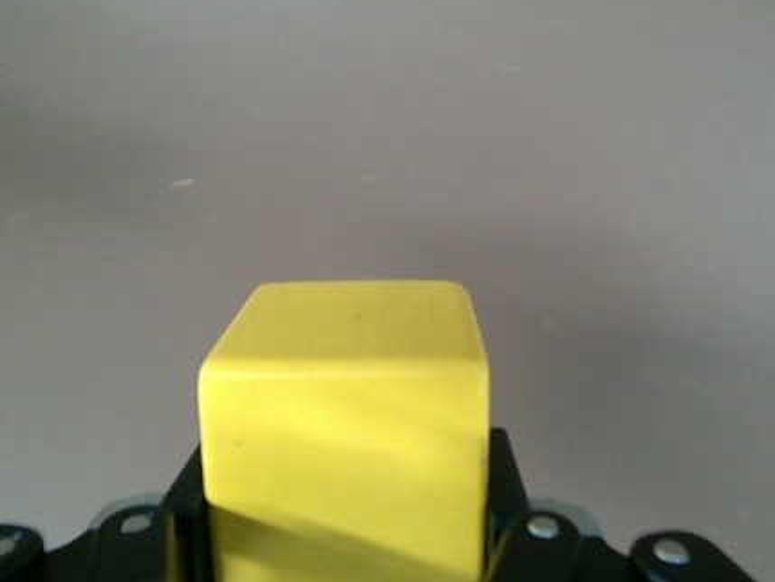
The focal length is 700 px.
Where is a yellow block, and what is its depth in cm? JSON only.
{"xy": [345, 389], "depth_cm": 11.7}
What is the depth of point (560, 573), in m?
0.10
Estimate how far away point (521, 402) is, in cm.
40.5
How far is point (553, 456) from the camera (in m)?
0.41
